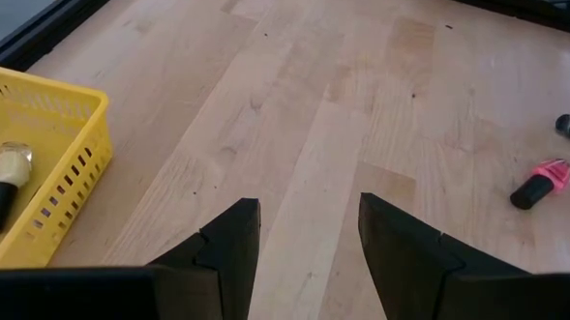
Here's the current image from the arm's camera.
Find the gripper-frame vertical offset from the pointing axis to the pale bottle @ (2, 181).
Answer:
Down by 3.3 centimetres
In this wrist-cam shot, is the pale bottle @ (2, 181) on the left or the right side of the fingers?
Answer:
Left
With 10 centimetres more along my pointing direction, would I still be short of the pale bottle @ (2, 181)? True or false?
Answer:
False
